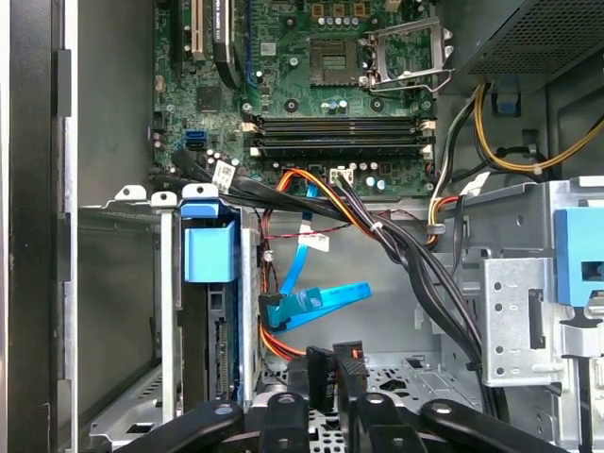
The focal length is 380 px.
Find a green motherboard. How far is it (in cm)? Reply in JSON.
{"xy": [298, 110], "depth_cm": 32.6}
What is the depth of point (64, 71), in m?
0.171
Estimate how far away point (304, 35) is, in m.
0.328
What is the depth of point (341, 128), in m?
0.317
